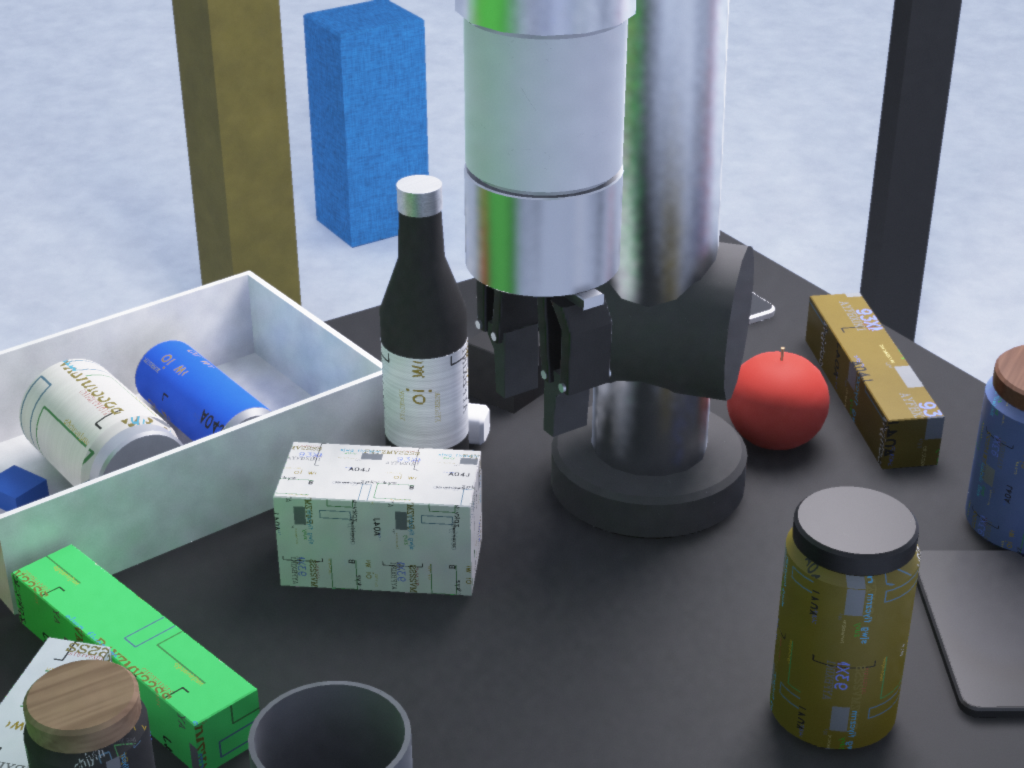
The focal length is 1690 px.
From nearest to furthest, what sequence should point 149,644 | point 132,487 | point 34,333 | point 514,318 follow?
point 514,318 → point 149,644 → point 132,487 → point 34,333

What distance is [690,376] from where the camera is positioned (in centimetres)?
110.6

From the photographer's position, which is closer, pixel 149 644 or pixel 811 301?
pixel 149 644

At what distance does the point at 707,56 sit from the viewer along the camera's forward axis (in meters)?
0.992

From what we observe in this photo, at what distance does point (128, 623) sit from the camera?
102.1cm

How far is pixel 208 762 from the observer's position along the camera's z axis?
0.964 metres

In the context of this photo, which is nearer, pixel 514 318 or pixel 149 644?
pixel 514 318

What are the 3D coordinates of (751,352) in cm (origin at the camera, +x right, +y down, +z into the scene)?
(19.7, -2.6, 138.6)

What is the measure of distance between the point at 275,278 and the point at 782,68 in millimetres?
1645

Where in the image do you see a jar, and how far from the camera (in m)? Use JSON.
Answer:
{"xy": [87, 718], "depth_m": 0.805}

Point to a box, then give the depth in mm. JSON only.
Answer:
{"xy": [379, 518], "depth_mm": 1082}

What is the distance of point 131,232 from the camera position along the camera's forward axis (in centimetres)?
315.9

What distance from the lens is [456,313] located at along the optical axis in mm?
1144

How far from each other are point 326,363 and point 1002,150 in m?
2.539

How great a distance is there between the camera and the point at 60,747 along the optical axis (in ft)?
2.630

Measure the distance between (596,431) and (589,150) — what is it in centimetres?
44.7

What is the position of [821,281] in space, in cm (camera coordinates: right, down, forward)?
(54.8, -18.2, 298.8)

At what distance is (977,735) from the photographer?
0.995 metres

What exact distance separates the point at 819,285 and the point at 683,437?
1.878 metres
